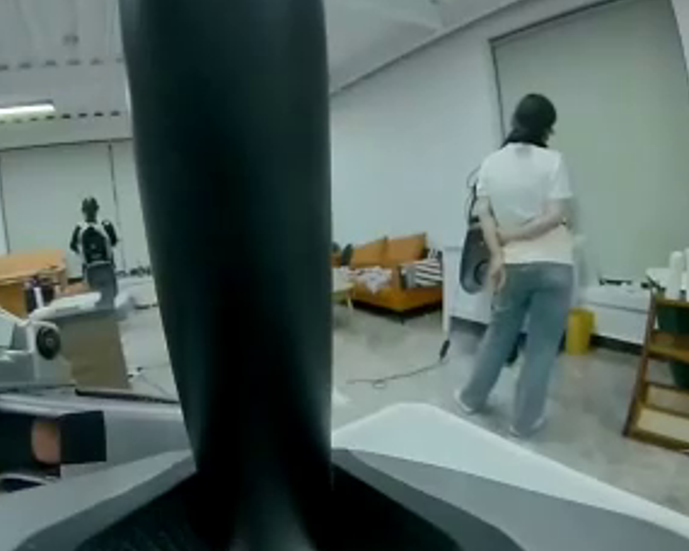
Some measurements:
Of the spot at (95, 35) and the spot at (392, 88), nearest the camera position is the spot at (95, 35).
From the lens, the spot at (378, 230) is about 4.22 metres away.
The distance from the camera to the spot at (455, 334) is 2.96 metres.
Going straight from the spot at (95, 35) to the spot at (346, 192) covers 3.23 metres.
